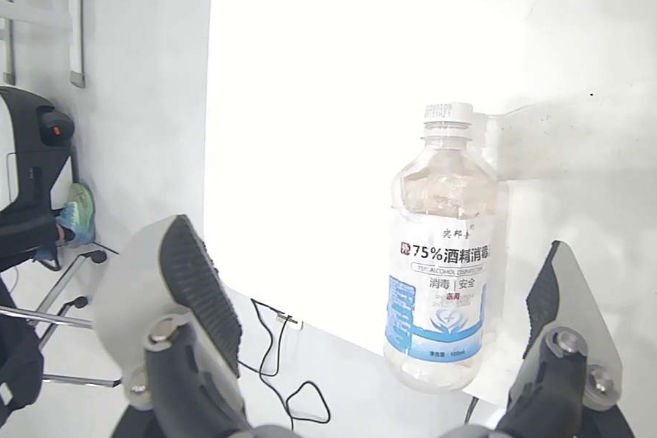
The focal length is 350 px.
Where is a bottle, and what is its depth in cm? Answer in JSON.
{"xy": [441, 195], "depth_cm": 19.6}
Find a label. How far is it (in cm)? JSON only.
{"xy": [437, 264], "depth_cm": 20.2}
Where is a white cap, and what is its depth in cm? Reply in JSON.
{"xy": [437, 112], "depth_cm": 19.7}
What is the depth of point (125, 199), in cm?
140.5
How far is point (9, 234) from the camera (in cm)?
128.7
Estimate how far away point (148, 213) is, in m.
1.355
